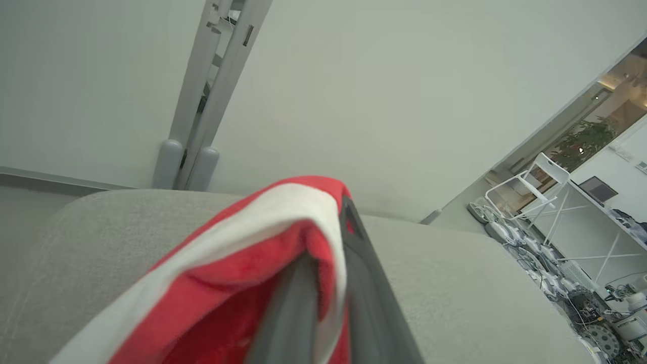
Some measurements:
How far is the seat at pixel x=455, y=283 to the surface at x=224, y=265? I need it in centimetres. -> 47.6 centimetres
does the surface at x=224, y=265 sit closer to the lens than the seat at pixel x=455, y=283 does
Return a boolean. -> true
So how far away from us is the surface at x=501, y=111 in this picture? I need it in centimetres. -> 71.8 centimetres
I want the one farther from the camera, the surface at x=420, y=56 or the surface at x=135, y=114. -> the surface at x=420, y=56
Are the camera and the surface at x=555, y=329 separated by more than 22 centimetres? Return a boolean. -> true
